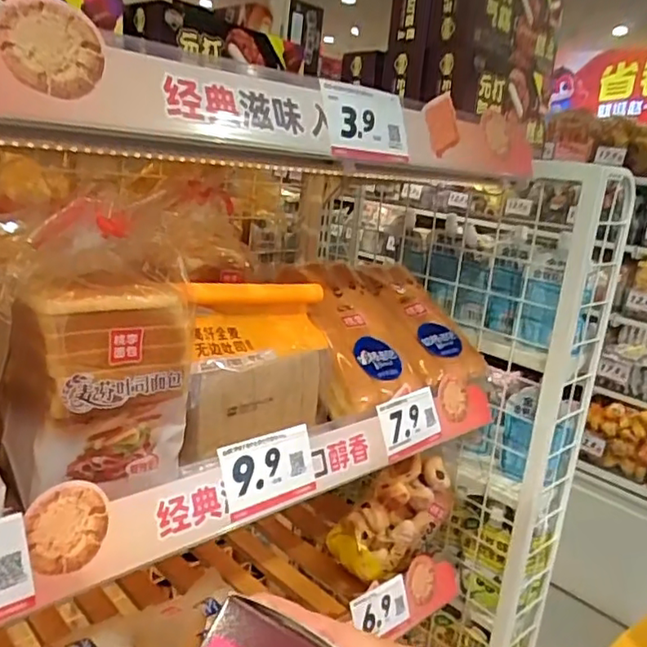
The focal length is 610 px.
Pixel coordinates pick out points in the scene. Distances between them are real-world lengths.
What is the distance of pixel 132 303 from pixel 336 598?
1.708 feet

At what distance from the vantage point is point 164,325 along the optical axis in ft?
1.500

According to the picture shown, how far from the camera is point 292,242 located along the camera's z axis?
93.5 centimetres

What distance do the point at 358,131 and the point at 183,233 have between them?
276 millimetres

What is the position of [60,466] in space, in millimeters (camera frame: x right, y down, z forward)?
(-186, 101, 432)

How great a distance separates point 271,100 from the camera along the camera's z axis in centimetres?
41.5

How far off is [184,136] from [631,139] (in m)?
1.747

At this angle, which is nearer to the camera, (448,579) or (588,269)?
(588,269)

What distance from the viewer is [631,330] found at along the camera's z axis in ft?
6.099

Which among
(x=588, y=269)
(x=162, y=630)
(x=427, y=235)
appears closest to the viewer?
(x=162, y=630)

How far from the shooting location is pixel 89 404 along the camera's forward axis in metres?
0.423

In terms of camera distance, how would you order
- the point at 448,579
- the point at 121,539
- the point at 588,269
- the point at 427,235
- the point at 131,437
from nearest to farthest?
the point at 121,539 < the point at 131,437 < the point at 588,269 < the point at 448,579 < the point at 427,235

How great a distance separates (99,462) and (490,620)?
0.644 meters

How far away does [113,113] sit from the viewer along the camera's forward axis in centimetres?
33.7

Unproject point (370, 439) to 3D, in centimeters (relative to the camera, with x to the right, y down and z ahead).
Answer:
(4.6, 11.5, 60.1)

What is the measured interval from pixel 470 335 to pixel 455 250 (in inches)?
5.11

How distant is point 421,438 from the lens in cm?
65.4

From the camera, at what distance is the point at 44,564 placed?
1.280 ft

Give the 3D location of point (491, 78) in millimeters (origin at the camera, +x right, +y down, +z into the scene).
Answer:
(159, -233, 579)

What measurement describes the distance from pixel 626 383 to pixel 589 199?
138.2 cm

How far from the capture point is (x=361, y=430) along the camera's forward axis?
0.593 metres

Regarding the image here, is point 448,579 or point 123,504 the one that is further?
point 448,579

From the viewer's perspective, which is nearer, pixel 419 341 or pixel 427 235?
pixel 419 341
